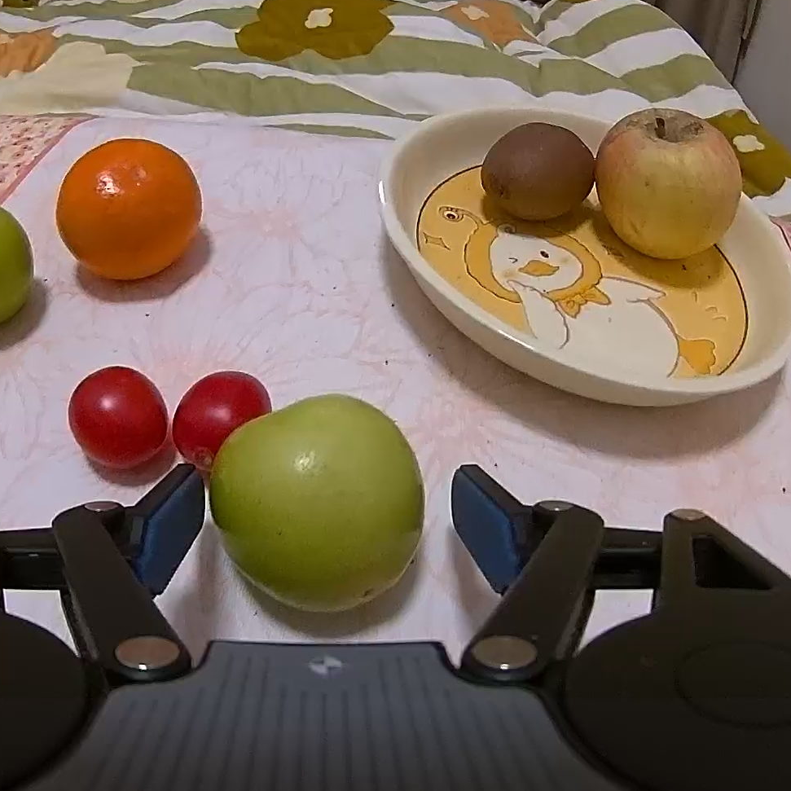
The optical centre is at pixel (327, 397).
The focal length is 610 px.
Report x, y, z in centimetres for the green apple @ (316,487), relative to the camera, with axes x right, y down, z forward. [-0.1, 3.1, 12.0]
Relative to the camera, what is the 3D location of the kiwi? Give three values in centimetres along the axes x right, y down, z forward. [9.8, -7.4, 25.7]
